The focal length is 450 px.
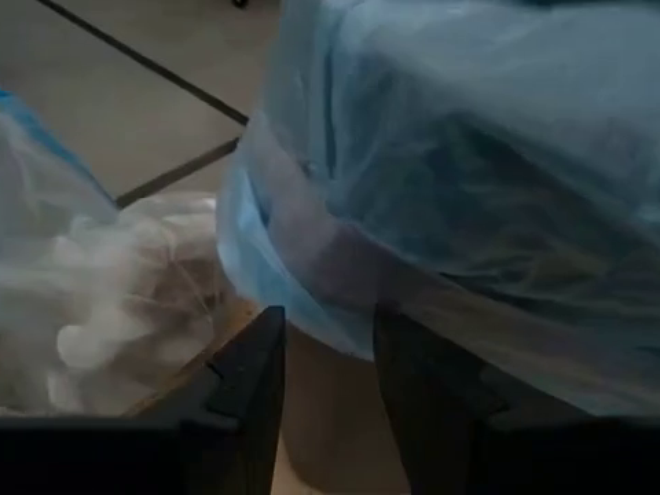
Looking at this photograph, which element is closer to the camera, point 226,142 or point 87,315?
point 87,315

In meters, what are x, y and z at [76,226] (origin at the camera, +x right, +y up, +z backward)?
(-0.192, 0.016, -0.321)

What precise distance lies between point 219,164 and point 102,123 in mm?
588

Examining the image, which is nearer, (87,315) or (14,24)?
(87,315)

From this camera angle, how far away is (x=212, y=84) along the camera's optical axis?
89.24 inches

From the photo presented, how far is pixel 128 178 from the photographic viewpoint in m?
1.694

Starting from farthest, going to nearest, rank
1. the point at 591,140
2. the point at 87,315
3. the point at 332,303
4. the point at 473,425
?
1. the point at 87,315
2. the point at 332,303
3. the point at 591,140
4. the point at 473,425

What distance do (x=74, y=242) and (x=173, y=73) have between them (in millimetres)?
2278

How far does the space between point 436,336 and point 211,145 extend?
6.440 ft

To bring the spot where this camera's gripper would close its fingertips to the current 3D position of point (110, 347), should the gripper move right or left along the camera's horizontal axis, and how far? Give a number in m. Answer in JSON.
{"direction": "left", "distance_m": 0.139}

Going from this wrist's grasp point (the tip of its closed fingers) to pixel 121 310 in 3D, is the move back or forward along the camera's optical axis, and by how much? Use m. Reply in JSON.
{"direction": "forward", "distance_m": 0.172}

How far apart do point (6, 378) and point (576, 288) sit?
0.302 meters

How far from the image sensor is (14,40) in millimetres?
2251

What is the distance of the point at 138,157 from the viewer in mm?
1788

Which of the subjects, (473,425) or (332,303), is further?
(332,303)

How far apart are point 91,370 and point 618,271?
0.273 meters

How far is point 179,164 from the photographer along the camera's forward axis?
1.795 meters

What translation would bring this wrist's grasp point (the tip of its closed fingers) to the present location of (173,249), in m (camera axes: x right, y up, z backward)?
(-0.112, 0.019, -0.198)

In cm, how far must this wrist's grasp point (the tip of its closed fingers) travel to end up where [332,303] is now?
0.8

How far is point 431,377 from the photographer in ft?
0.246

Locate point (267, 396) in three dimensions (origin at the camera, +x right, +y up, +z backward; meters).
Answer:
(-0.011, -0.026, -0.076)

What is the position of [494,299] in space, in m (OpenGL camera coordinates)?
(0.037, -0.012, -0.104)

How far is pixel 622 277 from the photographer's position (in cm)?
9.2

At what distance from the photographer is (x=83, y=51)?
90.44 inches

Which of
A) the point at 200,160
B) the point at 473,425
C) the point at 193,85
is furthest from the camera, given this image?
the point at 193,85

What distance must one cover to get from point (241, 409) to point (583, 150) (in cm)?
7.4

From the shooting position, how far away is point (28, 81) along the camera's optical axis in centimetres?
202.3
